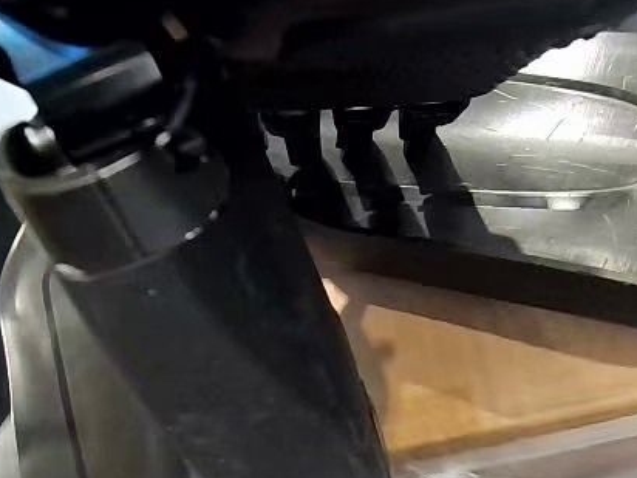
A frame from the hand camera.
Say which is nearer to the lens: the point at (401, 0) or the point at (589, 290).
The point at (401, 0)
What's the distance between the point at (419, 269) and the point at (589, 290)?
0.037 metres
Which one is more in the foreground, the point at (263, 409) or the point at (518, 297)?
The point at (263, 409)
What's the distance to the point at (419, 269) from the camera position?
0.115 metres
